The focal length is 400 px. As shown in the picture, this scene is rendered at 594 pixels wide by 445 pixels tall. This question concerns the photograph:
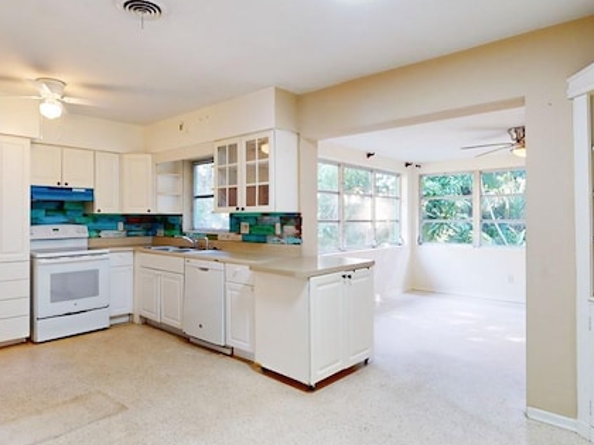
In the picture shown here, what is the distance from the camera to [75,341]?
12.5ft

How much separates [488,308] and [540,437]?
3.64 metres

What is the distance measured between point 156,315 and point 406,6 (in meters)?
3.74

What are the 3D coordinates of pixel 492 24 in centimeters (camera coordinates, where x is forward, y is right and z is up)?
(247, 115, 118)

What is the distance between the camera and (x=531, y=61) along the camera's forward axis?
2.60m

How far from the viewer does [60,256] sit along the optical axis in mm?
3823

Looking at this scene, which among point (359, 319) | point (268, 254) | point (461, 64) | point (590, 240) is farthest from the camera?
point (268, 254)

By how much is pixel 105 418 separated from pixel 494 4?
3.28 metres

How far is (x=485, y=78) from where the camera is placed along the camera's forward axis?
9.04 ft

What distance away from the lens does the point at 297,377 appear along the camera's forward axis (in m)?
2.92

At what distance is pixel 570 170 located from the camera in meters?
2.49

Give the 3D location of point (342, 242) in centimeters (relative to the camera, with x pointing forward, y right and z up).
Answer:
(600, 65, -29)

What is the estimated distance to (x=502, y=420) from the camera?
2601 mm

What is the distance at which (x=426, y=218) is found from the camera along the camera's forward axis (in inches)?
292

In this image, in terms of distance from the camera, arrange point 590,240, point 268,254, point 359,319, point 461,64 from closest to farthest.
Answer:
point 590,240 < point 461,64 < point 359,319 < point 268,254

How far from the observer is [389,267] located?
264 inches

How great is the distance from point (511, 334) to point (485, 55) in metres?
3.12

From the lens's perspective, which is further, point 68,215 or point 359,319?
point 68,215

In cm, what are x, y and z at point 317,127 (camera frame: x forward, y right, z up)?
(368, 17, 88)

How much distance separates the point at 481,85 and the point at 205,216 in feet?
11.0

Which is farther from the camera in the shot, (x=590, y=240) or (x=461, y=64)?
(x=461, y=64)

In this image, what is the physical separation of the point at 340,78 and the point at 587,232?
2021 millimetres

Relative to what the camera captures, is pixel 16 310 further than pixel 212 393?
Yes
